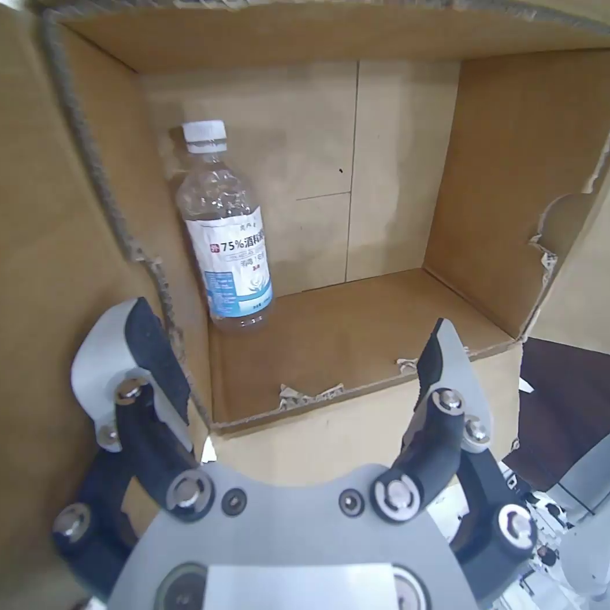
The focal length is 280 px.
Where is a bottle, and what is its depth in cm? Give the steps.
Position in the image: (219, 215)
Edges: (192, 122), (254, 324)
Span in the image = √((254 - 192)² + (324 - 122)²) = 211 px
Real span ≈ 17.1 cm
Depth = focal length × real span / span in the image = 280 × 17.1 / 211 = 22.7 cm
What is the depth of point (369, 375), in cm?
22.6
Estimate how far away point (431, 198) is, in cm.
32.0
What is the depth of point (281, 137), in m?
0.243
